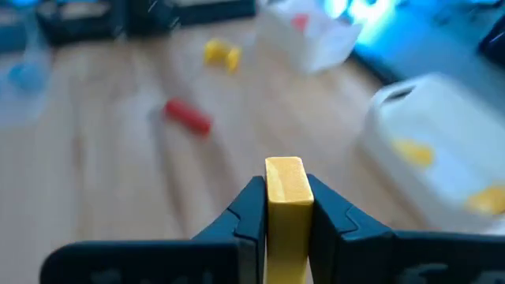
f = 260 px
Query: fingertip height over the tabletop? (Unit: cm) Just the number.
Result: 19.8
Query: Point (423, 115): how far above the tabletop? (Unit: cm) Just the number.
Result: 1.6
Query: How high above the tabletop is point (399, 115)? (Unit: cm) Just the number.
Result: 2.3
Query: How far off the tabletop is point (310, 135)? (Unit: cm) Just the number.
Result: 0.0
